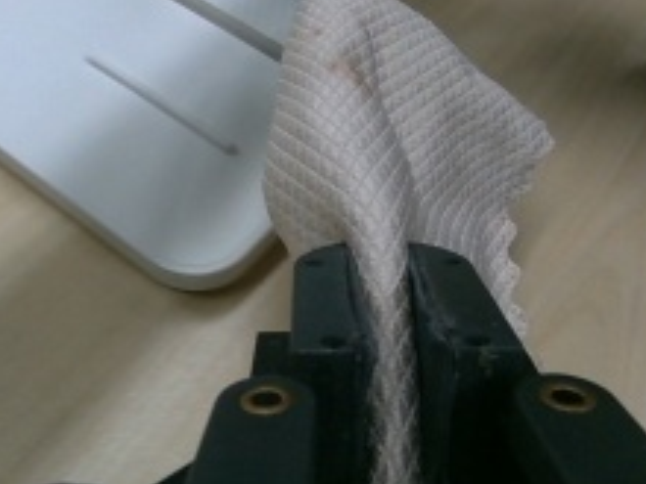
Give me the depth of the spot at 394,476. In m, please. Digits only. 0.086
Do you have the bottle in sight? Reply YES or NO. NO.
How far away from the viewer does the spot at 644,338 sit (m)? Digits only. 0.178
